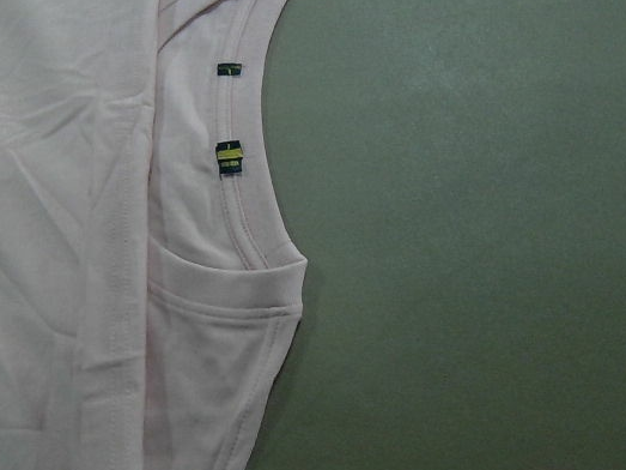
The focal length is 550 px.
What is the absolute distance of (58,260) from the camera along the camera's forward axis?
0.26m

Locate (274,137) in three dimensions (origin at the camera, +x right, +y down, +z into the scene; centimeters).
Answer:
(-1.9, -4.8, 26.8)

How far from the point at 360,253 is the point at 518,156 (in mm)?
84

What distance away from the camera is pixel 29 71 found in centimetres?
29.4

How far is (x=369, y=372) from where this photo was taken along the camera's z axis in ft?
0.75

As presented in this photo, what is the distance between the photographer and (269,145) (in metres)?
0.27

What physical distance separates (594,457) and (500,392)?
3.9 centimetres

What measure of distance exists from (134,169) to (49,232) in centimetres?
5.1

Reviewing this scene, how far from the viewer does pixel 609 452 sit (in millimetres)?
213

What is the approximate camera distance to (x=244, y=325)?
0.24 meters

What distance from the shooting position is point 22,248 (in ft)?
0.85

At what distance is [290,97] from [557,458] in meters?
0.19

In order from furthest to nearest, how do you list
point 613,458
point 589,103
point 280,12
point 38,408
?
1. point 280,12
2. point 589,103
3. point 38,408
4. point 613,458

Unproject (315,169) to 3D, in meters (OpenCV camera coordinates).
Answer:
(0.001, -0.031, 0.261)

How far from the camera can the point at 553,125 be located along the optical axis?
0.26 meters

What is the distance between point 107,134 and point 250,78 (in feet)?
0.26

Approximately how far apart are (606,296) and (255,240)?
14.8 centimetres

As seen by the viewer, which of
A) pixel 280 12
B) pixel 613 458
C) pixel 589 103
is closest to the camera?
pixel 613 458

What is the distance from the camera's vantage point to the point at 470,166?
10.00 inches

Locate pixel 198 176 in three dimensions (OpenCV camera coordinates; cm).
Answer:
(-5.5, -2.8, 26.4)

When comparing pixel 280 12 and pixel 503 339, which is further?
pixel 280 12

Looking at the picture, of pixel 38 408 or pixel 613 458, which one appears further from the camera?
pixel 38 408

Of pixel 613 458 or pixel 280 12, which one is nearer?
pixel 613 458
